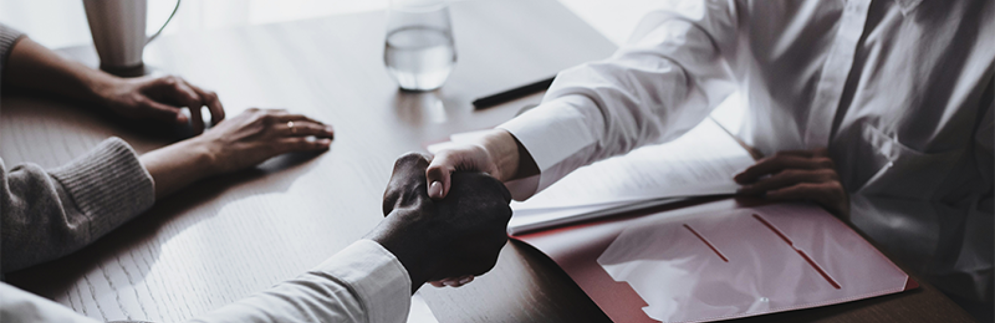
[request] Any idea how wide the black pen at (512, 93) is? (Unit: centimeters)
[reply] 1.1 centimeters, roughly.
